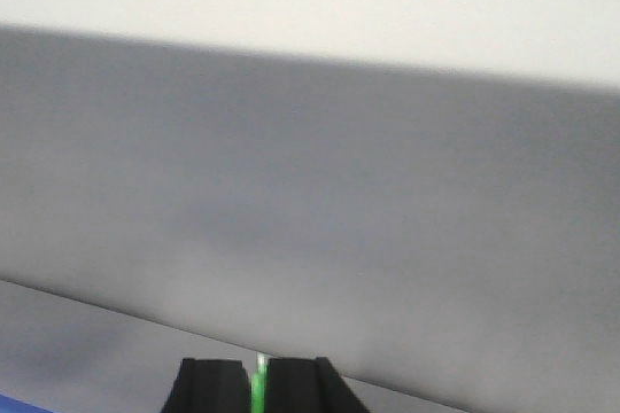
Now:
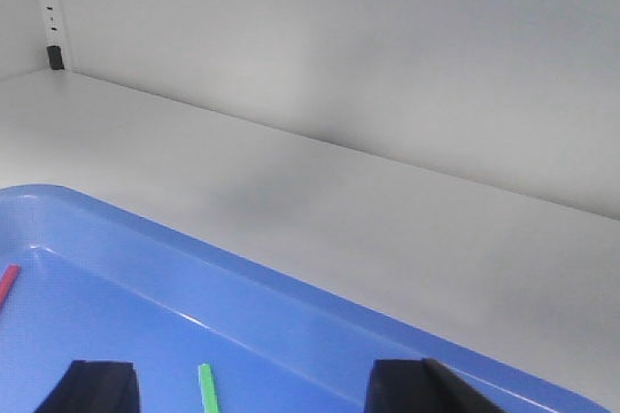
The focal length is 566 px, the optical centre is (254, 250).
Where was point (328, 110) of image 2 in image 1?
[113, 286]
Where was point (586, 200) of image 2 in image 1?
[282, 347]
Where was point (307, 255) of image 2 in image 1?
[83, 398]
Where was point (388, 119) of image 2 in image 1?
[155, 293]
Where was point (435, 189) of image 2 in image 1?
[186, 344]
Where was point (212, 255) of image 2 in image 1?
[4, 402]
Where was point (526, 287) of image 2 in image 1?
hidden
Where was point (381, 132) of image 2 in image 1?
[151, 302]
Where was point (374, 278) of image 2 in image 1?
[131, 411]
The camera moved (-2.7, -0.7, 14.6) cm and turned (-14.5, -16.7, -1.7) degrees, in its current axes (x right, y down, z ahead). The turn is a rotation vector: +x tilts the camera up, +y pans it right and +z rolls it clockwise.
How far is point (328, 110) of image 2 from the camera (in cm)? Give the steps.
Same point in image 1: (113, 286)
Lens distortion: small
Corrected for the turn = (113, 286) rotated by (14.5, 16.7, 1.7) degrees = (282, 140)
Disparity in x = 282 - 328 = -46 px
Pixels from centre = 282 - 254 = 28 px
Depth = (focal length * move right - pixels from centre * move ahead) / disparity = (566 * (-2.7) - 28 * 14.6) / (-46) = (-1528.2 - 408.8) / (-46) = -1937 / (-46) = 42.1 cm
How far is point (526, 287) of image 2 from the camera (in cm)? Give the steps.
Same point in image 1: hidden, so can't triangulate
Depth by eye: about 28.5 cm
